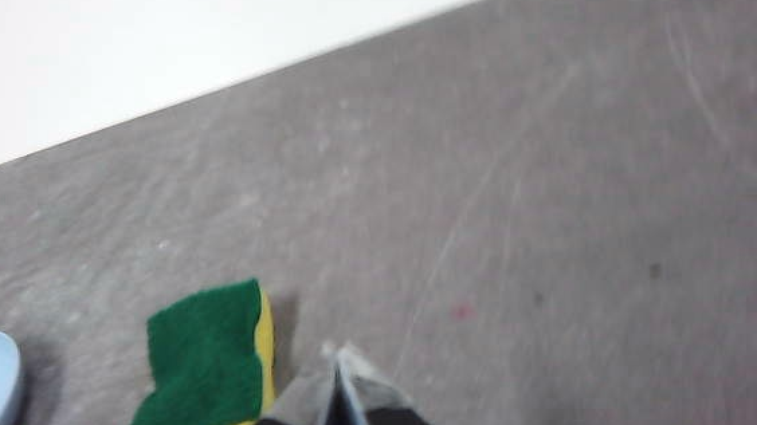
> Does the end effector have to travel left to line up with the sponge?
yep
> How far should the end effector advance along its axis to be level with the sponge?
The gripper's remaining advance to be level with the sponge is 15.2 cm.
